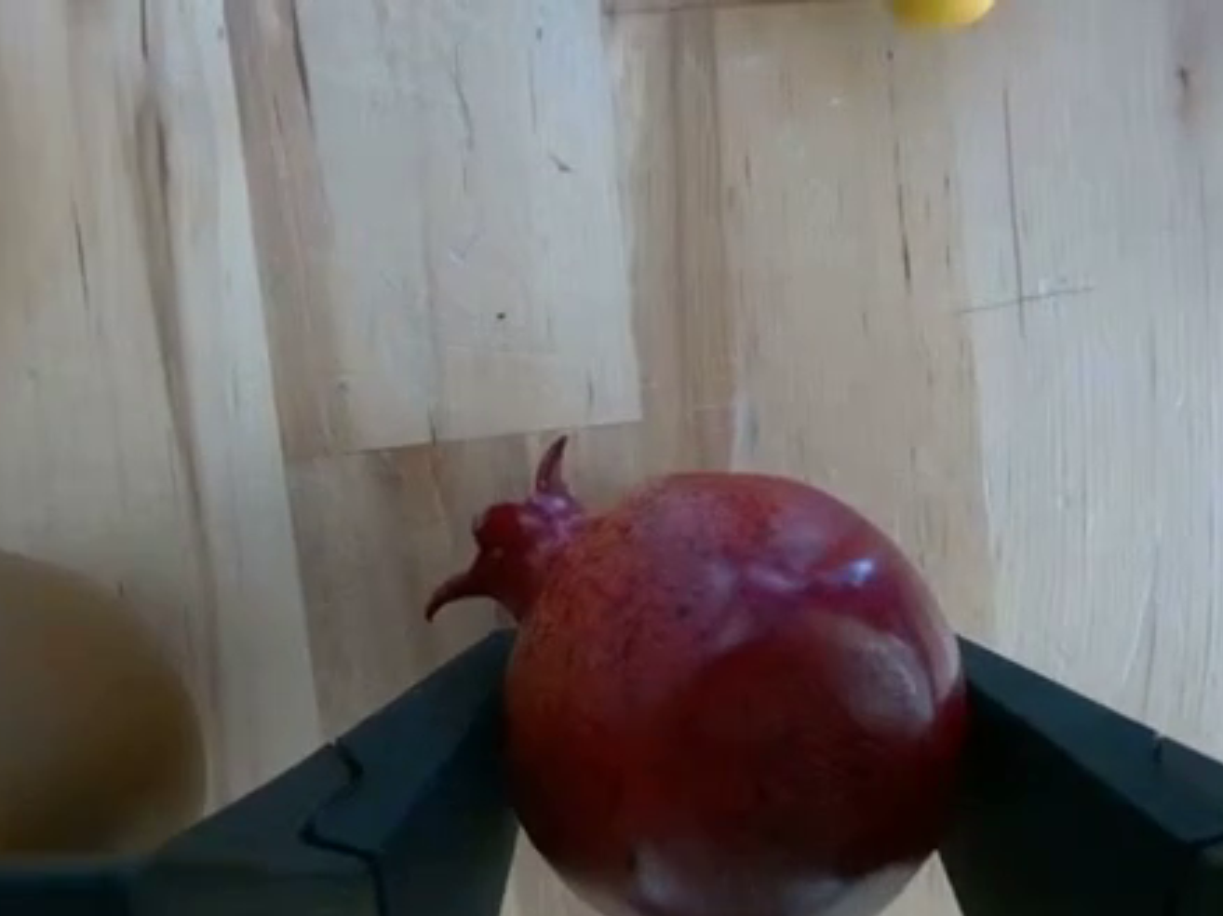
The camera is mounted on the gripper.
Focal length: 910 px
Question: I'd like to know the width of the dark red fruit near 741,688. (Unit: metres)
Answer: ~0.058 meters

